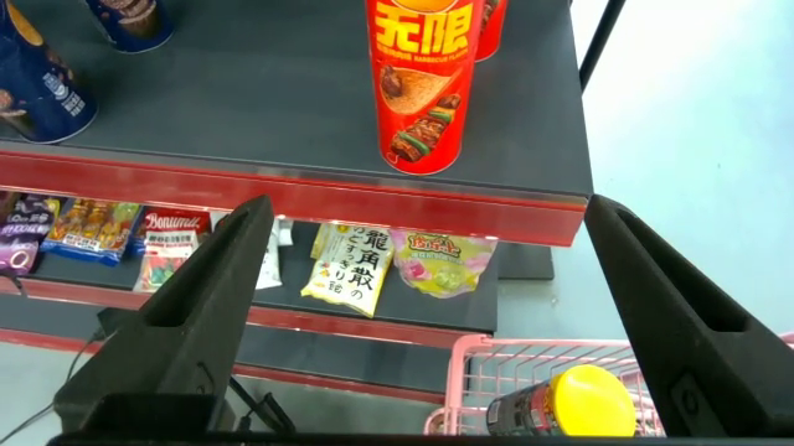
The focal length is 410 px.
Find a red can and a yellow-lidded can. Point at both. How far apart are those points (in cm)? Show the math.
Red can: at (423, 30), depth ~ 19.3 cm
Yellow-lidded can: at (577, 404), depth ~ 33.9 cm
Gap across the image ~ 27.7 cm
Depth gap = 33.9 - 19.3 = 14.6 cm
Straight-line distance = sqrt(gap across the image**2 + depth gap**2) = sqrt(27.7**2 + 14.6**2) = 31.3 cm
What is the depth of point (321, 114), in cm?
35.1
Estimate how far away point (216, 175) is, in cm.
32.7
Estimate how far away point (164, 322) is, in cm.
8.8
